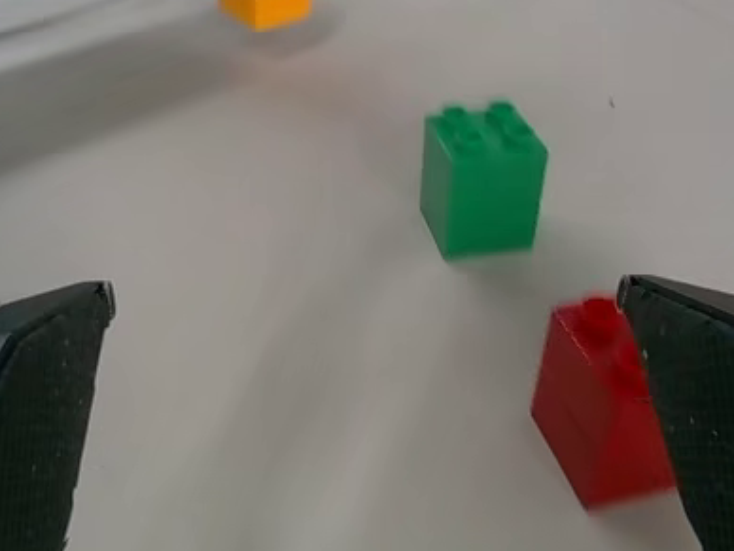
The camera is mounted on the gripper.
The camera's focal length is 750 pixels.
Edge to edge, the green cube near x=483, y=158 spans 4 cm.
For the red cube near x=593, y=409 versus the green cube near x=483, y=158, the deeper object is the green cube.
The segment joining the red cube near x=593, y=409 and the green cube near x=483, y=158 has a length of 9 cm.
